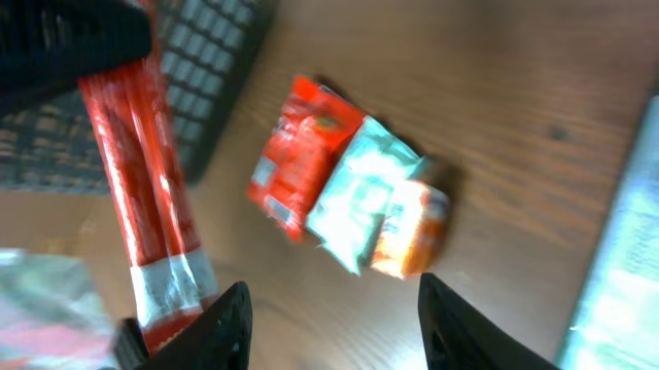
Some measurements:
Which is farther out, point (478, 294) or point (416, 149)? Format: JSON Answer: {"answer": "point (416, 149)"}
How much distance separates the camera from point (135, 169)? Use inches. Format: JSON Answer: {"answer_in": 4.8}
Which is closest to the camera between point (259, 283) and point (411, 343)? Format: JSON Answer: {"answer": "point (411, 343)"}
What's the distance from my viewpoint to point (297, 104)? Use inches. Format: JSON Answer: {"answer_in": 15.2}
